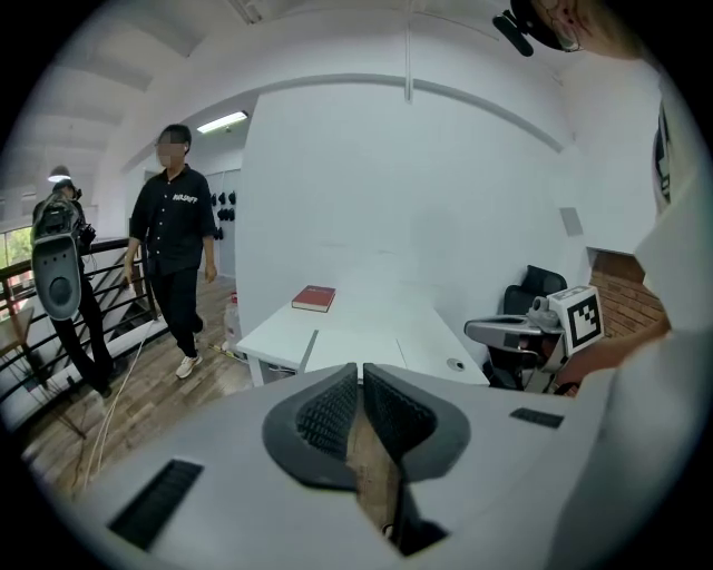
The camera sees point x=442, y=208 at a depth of 81.0 centimetres.
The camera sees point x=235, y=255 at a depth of 99.6 centimetres.
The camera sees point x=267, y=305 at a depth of 106.2 centimetres.
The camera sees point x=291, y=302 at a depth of 73.3 centimetres.
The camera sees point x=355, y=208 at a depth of 85.8 centimetres.
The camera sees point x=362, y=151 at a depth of 77.3 centimetres.
